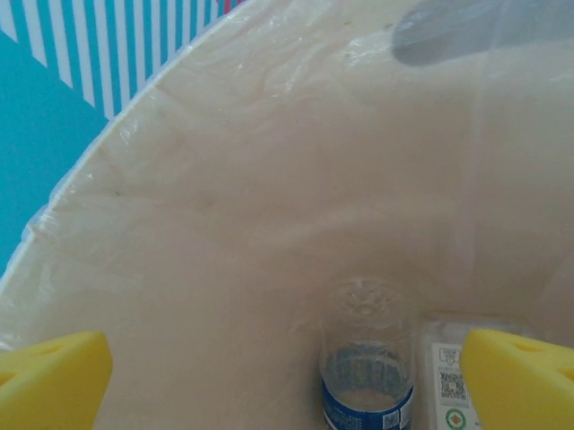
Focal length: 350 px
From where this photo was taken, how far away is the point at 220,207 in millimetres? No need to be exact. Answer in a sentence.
The camera is separated from the point at 220,207 by 144 millimetres.
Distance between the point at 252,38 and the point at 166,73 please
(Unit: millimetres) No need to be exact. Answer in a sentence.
Going straight from the point at 252,38 to the point at 166,73 covers 29 millimetres.
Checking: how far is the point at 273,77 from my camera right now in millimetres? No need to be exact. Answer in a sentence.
Along the camera's viewing axis, the point at 273,77 is 123 millimetres out.
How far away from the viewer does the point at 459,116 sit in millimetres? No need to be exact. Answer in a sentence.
The point at 459,116 appears at a camera distance of 142 millimetres.
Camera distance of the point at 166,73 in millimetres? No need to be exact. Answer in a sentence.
The point at 166,73 lies at roughly 107 millimetres from the camera.
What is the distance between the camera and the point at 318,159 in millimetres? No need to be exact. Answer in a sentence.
Measured from the camera, the point at 318,159 is 154 millimetres away.
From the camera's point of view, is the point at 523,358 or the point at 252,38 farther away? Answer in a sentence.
Depth comparison of the point at 252,38 and the point at 523,358: the farther is the point at 252,38.
